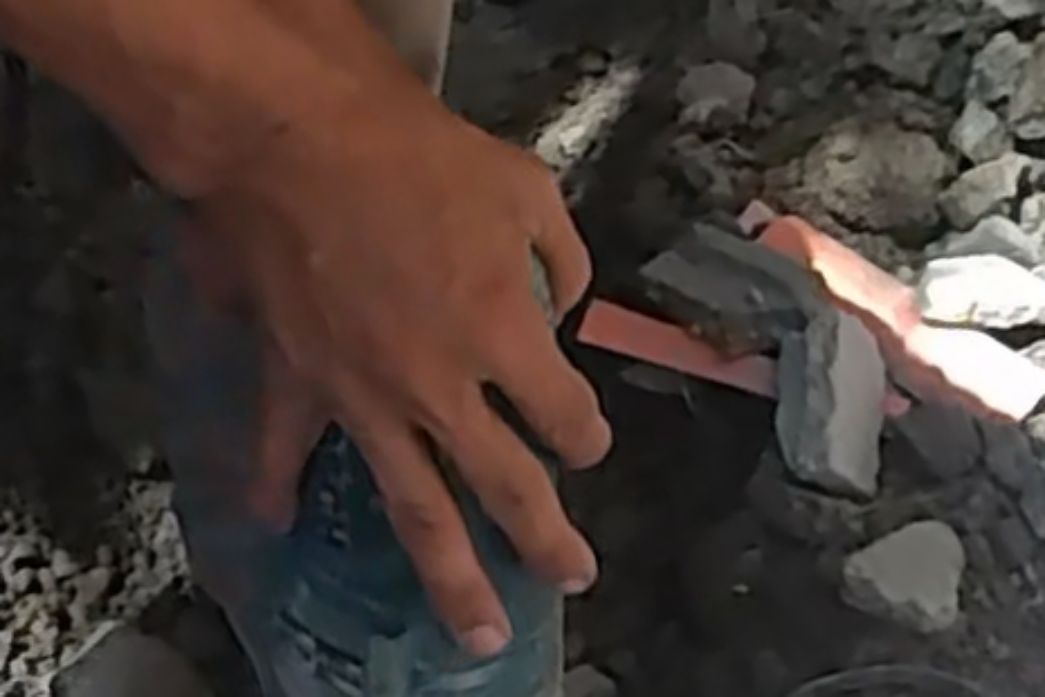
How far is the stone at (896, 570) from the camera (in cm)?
68.6
